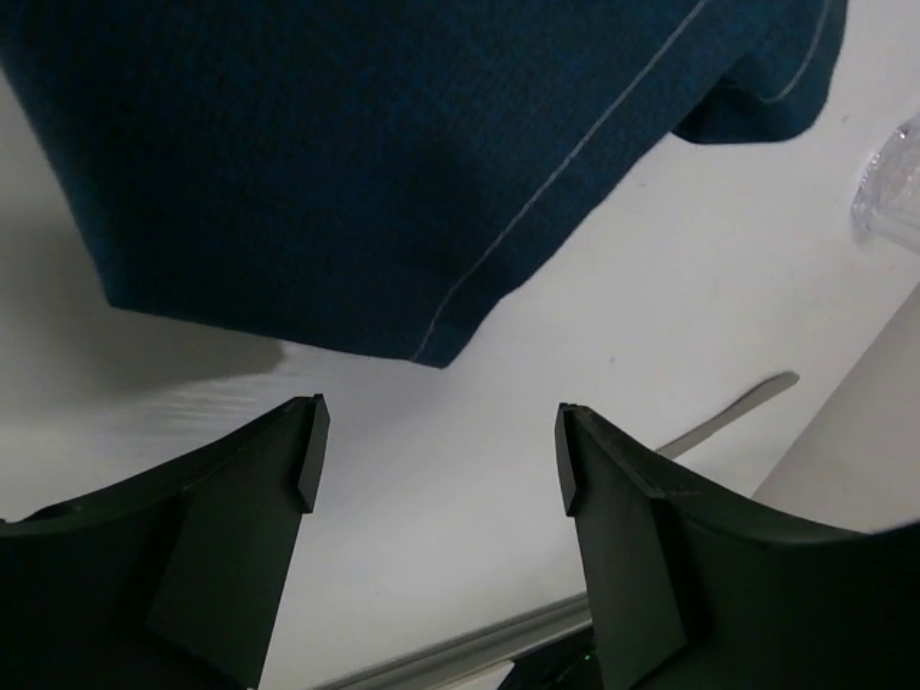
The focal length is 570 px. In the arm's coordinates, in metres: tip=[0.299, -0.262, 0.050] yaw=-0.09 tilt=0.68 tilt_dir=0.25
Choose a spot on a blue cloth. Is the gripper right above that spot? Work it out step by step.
Blue cloth: pixel (337, 173)
Where the gripper would land: (373, 350)
Gap right in the image ≈ -0.018 m
Gap up in the image ≈ 0.068 m
Image right, in the arm's axes = (cos(yaw), sin(yaw)) = (cos(-0.09), sin(-0.09)) = (0.996, -0.090)
Image up, in the arm's axes = (-sin(yaw), cos(yaw)) = (0.090, 0.996)
Move = gap right × image right + gap up × image up = -0.018 × (0.996, -0.090) + 0.068 × (0.090, 0.996) = (-0.012, 0.069) m
Target = tip + move = (0.299, -0.262) + (-0.012, 0.069) = (0.287, -0.193) m
Length of the move = √((-0.012)² + 0.069²) = 0.070 m
Lined up (within 0.02 m)? 0.070 ≥ 0.02, so no
